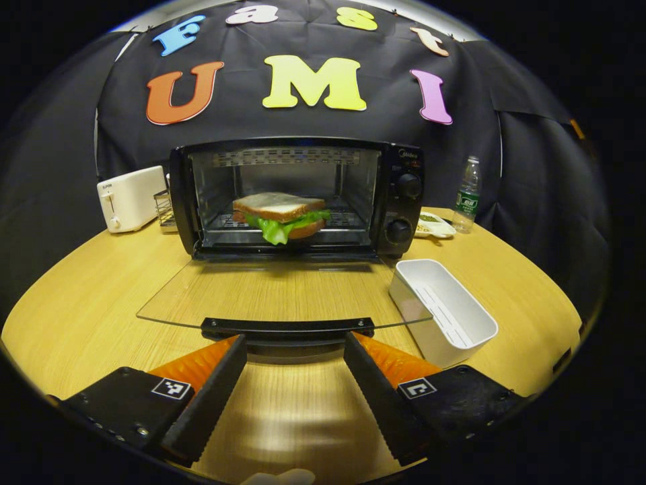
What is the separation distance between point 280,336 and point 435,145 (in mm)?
809

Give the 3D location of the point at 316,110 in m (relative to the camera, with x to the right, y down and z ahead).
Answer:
(-0.005, -0.455, 0.541)

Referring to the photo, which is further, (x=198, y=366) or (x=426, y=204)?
(x=426, y=204)

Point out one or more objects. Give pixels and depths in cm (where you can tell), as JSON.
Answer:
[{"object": "toaster", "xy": [129, 199], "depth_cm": 32.3}, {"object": "white tray", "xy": [445, 313], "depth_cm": 20.3}, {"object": "sandwich", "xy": [280, 215], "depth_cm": 24.5}, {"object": "door handle", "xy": [287, 328], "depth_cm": 16.0}, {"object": "wooden table", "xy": [85, 303]}, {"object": "electric oven", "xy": [400, 205], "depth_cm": 26.1}]

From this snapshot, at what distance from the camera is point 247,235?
28.3 cm

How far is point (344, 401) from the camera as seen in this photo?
0.402ft

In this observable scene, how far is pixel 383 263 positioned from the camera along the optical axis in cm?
31.9

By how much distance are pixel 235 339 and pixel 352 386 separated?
0.103 metres

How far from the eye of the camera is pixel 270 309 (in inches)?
8.55

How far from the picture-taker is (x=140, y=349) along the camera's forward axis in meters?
0.126

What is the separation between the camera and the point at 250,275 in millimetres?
271

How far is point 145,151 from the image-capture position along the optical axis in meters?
0.477

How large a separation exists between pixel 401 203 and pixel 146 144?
0.786m

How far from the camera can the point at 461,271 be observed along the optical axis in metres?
0.291

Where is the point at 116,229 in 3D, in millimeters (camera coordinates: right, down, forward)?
(-481, -42, 329)

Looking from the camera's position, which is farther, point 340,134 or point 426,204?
point 426,204

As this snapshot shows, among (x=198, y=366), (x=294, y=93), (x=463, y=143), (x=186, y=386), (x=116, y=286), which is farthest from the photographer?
(x=463, y=143)

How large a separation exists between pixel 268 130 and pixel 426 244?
0.545 m
